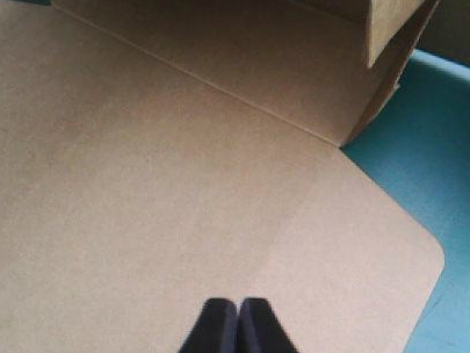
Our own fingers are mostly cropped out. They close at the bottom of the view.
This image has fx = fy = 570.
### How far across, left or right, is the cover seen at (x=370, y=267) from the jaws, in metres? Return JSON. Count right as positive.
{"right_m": 0.091}

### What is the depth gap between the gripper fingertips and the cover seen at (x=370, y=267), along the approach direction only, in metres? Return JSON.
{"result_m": 0.232}

